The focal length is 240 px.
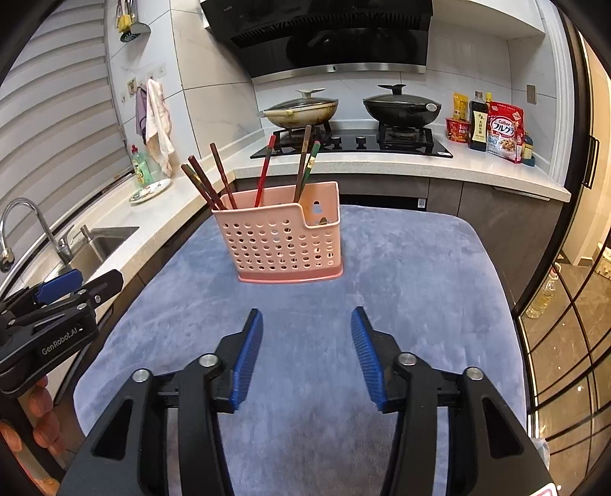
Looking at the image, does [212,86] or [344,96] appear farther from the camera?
[344,96]

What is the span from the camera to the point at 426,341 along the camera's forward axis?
0.279 m

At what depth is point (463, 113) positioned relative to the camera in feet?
2.750

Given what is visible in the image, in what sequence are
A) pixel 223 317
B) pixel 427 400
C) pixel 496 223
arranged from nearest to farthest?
pixel 427 400 < pixel 223 317 < pixel 496 223

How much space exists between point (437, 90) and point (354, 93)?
44.3 cm

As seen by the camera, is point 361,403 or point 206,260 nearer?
point 361,403

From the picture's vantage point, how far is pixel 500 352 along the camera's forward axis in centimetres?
23.1

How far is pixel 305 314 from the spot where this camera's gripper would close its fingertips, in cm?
22.3

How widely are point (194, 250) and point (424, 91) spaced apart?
1.236 meters

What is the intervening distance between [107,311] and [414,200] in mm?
918

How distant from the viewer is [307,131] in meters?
0.290

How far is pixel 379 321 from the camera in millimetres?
319

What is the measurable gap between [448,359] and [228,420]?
29.1 centimetres

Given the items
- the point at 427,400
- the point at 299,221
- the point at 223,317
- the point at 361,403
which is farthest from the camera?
the point at 223,317

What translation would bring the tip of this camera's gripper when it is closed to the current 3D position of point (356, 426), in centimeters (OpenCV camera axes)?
(5.5, 15.5, 8.3)

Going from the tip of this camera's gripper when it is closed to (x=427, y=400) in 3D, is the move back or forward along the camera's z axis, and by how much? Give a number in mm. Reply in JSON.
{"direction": "back", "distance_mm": 74}

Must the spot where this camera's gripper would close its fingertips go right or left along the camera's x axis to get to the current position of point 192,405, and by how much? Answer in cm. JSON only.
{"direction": "left", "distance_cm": 3.5}

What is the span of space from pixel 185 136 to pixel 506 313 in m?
1.089

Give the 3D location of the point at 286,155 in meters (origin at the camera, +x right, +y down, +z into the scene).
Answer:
(-0.075, -0.370, 0.814)

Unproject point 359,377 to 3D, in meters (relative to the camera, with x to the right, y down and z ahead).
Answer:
(0.065, 0.149, 0.259)

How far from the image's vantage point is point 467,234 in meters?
0.438

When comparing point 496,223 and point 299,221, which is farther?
point 496,223

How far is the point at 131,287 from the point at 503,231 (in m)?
1.185

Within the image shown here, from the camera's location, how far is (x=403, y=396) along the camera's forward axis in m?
0.062

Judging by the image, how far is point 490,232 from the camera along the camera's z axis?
0.681 metres

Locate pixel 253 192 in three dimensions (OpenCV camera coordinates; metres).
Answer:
(-0.086, -0.103, 0.365)

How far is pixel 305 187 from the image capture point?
356 millimetres
